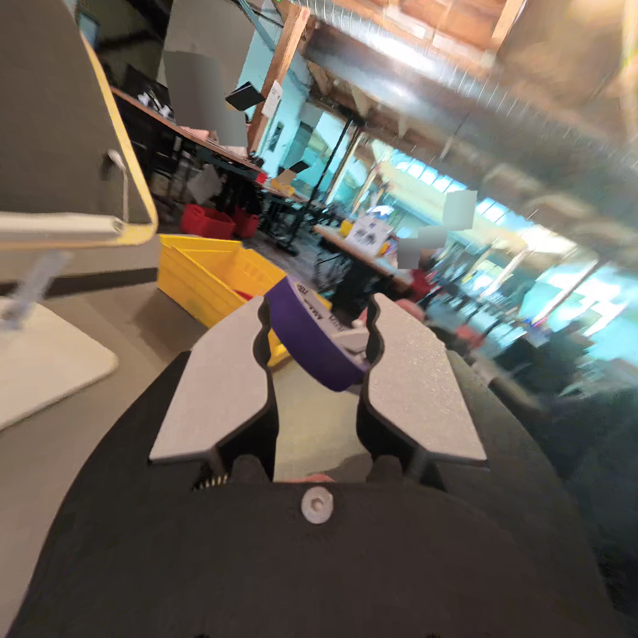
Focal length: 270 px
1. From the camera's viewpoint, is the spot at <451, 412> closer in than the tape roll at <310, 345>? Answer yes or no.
Yes.
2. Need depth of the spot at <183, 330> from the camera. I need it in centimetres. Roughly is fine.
Looks like 45 cm.
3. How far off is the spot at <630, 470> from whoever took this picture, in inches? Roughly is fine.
10 in from the camera.
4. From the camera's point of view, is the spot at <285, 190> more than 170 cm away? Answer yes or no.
Yes.
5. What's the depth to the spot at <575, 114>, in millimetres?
Estimated at 2752 mm.
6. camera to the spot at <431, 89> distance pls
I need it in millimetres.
The spot at <431, 89> sits about 3469 mm away.
